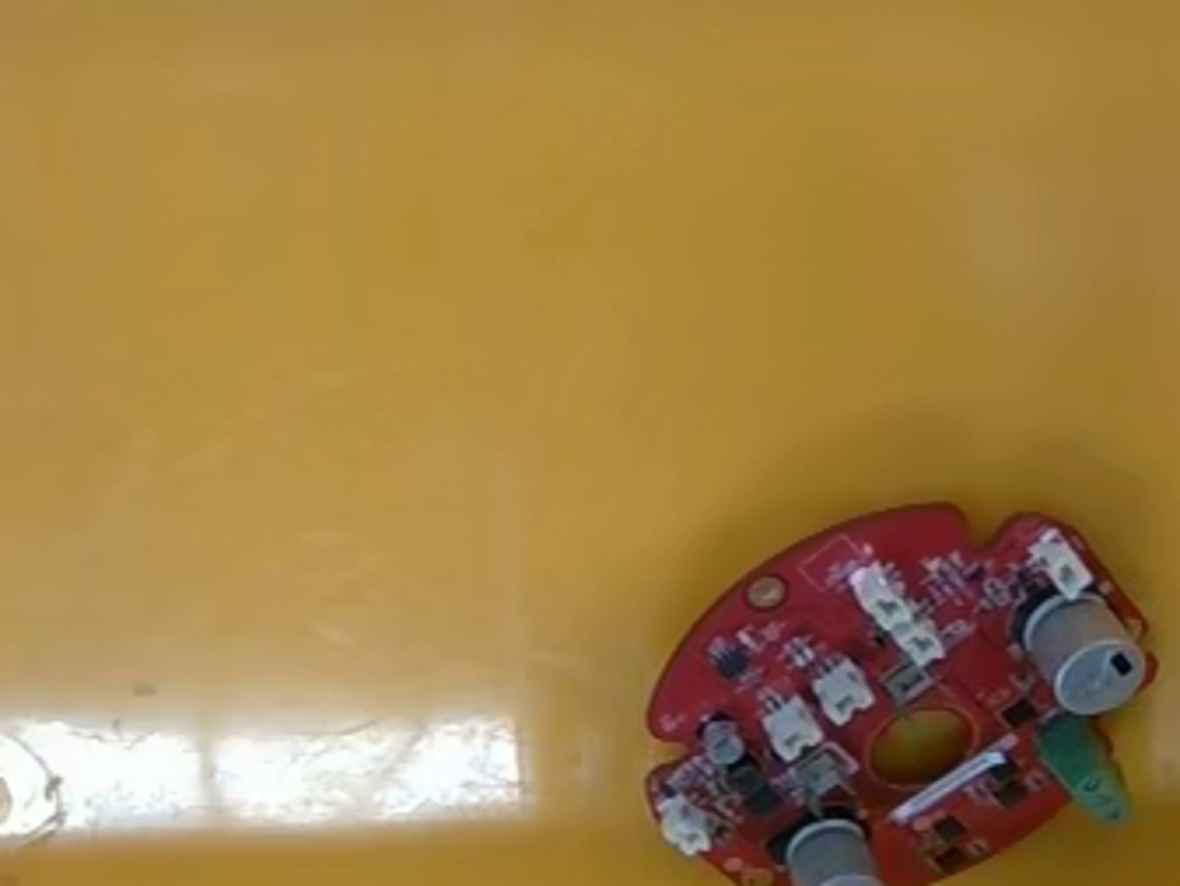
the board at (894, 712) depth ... 248 mm
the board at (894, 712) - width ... 93 mm
